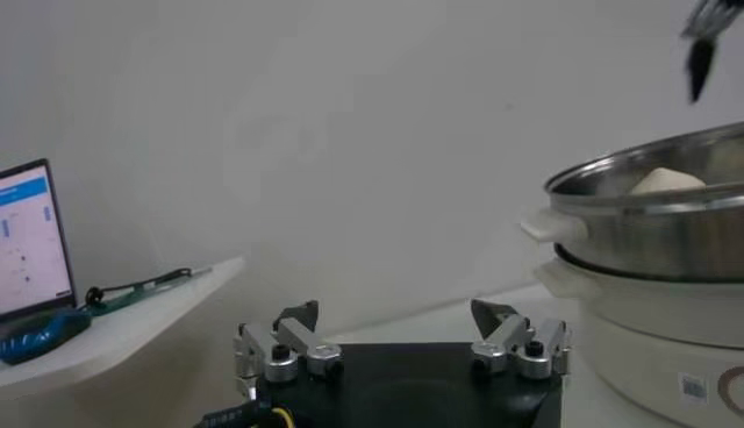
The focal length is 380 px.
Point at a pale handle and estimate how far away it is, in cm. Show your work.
Pixel: (551, 226)
Opposite edges: (520, 225), (585, 225)
Size in pixels = 585 - 520 = 65 px
Real size: about 6.6 cm
Depth = focal length * real size / size in pixels = 380 * 6.6 / 65 = 38.6 cm
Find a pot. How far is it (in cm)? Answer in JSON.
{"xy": [663, 235], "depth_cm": 28.8}
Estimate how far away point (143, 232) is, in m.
0.747
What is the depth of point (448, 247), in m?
0.710
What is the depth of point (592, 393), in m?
0.404
